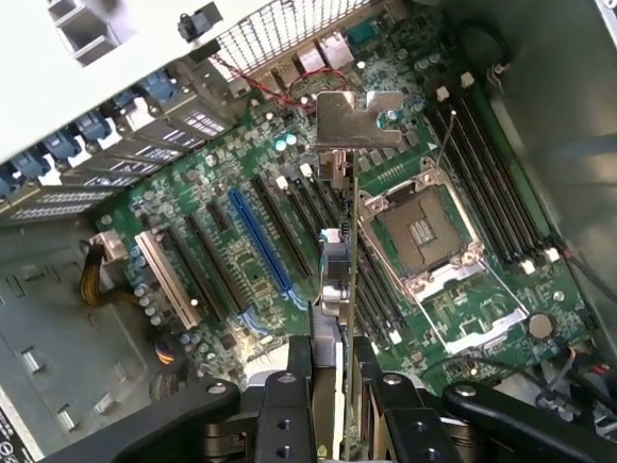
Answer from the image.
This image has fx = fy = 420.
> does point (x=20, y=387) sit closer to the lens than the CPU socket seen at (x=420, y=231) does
Yep
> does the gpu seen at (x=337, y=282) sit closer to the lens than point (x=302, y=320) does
Yep
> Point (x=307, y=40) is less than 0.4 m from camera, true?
Yep
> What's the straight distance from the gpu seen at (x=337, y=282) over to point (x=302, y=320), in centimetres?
Around 20.0 cm, point to point.
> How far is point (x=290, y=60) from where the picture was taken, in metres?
Depth: 0.306 m.
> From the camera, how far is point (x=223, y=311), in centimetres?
It's roughly 34.1 cm from the lens.
